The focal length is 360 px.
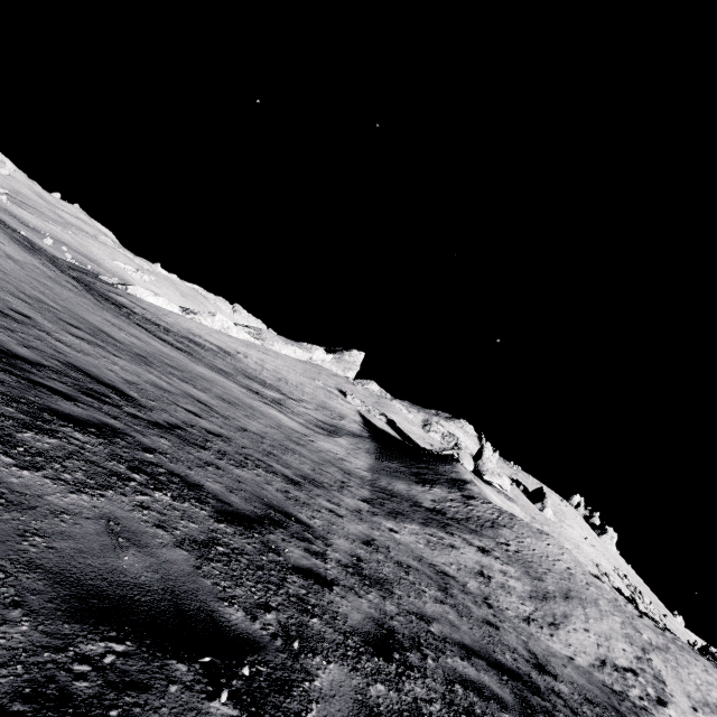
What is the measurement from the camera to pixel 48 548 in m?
2.07

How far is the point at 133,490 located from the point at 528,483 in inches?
2471

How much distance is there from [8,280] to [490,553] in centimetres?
1719

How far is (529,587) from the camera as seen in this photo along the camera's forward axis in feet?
40.5

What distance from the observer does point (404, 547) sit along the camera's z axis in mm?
9523

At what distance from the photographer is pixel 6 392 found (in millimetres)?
3730

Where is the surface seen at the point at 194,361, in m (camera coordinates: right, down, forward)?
(-8.05, 0.14, 17.58)

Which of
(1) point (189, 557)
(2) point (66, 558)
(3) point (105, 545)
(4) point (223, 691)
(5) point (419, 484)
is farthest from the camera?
(5) point (419, 484)

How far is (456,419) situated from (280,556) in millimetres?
56856

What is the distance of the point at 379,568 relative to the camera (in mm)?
6562

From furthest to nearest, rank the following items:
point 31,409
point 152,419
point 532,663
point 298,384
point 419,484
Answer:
point 298,384 > point 419,484 > point 532,663 > point 152,419 > point 31,409

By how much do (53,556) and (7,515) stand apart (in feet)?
1.28

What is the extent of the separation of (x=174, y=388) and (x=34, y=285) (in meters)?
5.43

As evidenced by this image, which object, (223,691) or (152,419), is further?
(152,419)

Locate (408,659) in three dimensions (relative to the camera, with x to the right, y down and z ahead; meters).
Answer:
(0.52, 3.13, 3.73)

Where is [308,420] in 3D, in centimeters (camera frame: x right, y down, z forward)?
(-311, 388, 2239)

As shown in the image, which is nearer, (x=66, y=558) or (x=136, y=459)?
(x=66, y=558)

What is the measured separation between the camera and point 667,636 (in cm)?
1612

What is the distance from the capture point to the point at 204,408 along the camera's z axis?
1011 cm

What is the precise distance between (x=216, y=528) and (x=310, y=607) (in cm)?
125

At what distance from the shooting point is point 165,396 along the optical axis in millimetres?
8570

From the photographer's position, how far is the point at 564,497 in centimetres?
7006
